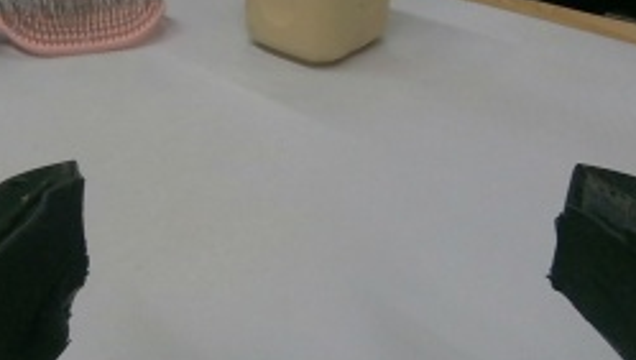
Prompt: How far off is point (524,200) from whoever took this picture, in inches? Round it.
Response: 10 inches.

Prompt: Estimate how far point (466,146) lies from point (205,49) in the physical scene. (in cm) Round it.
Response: 20 centimeters.

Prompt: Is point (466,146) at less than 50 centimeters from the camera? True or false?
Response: True.

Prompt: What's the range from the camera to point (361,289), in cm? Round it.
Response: 22 centimeters.

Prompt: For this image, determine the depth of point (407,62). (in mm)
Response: 378 millimeters.

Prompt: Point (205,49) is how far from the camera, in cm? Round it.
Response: 39 centimeters.

